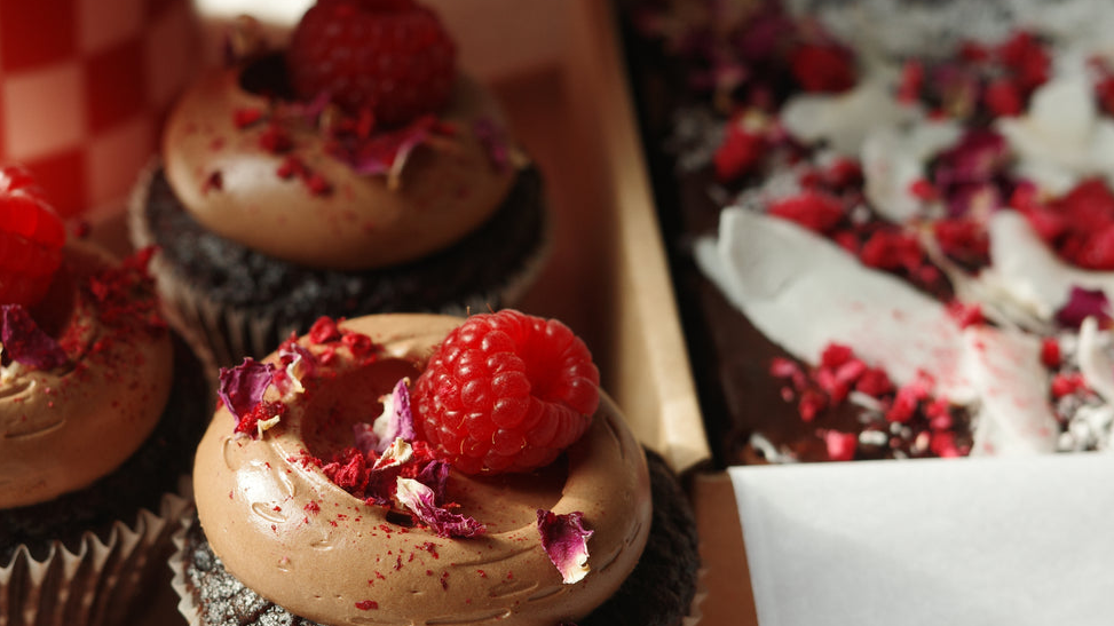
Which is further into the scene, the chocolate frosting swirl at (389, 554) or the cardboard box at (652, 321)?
The cardboard box
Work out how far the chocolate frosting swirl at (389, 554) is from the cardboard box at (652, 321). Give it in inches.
3.4 in
